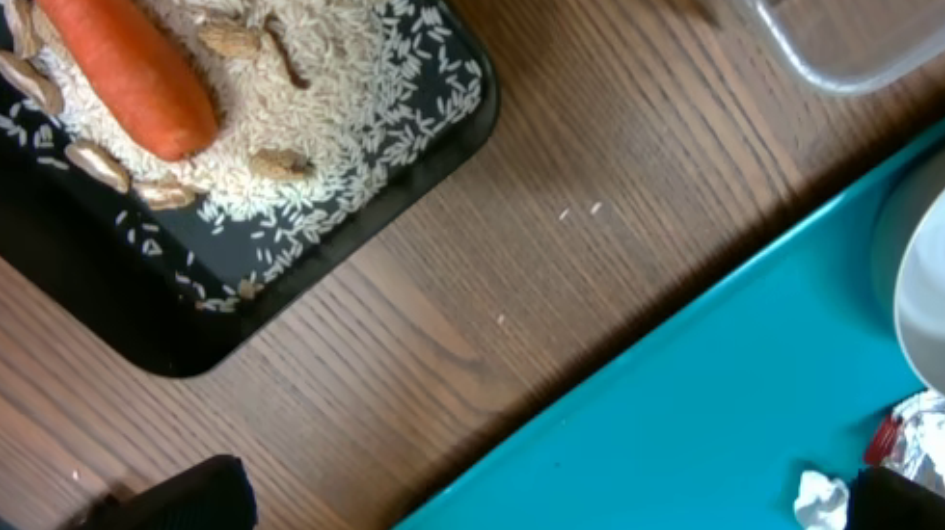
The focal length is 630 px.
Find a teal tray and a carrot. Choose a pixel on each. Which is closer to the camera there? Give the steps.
Teal tray: pixel (620, 515), depth ≈ 32.1 cm
Carrot: pixel (149, 87), depth ≈ 21.3 cm
Comparison: 21.3 < 32.1
Answer: carrot
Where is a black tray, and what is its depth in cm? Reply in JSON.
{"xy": [41, 212], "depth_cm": 24.5}
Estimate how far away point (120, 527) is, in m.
0.069
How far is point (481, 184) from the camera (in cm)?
26.1
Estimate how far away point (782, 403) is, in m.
0.296
